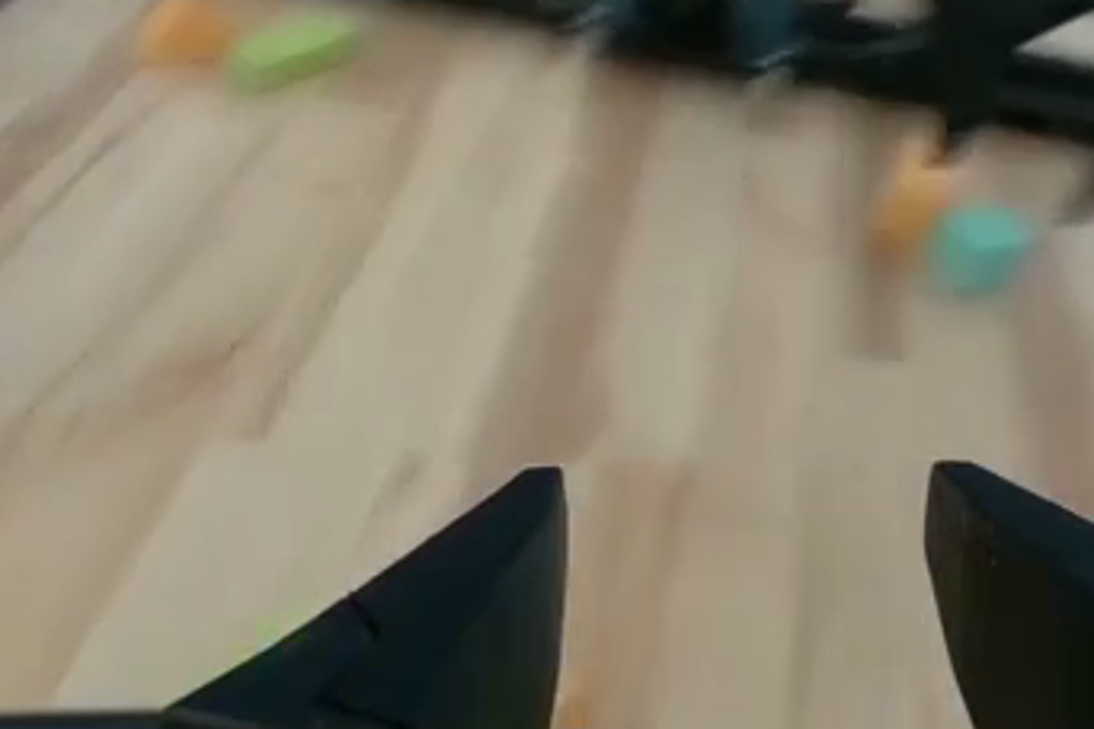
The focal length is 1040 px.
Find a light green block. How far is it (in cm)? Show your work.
Pixel: (289, 49)
Edge pixels: (228, 71), (356, 28)
Span in the image = sqrt((356 - 228)**2 + (71 - 28)**2) = 135 px
Physical span ~ 7.1 cm
Distance from the camera = focal length * physical span / span in the image = 1040 * 7.1 / 135 = 54.7 cm
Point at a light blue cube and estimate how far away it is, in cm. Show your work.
Pixel: (983, 238)
Edge pixels: (932, 249), (1031, 249)
Span in the image = 1031 - 932 = 99 px
Physical span ~ 4.6 cm
Distance from the camera = focal length * physical span / span in the image = 1040 * 4.6 / 99 = 48.3 cm
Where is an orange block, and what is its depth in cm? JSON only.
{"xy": [187, 30], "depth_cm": 53.7}
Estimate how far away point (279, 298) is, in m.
0.429
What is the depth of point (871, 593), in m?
0.370
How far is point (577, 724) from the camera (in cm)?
31.9
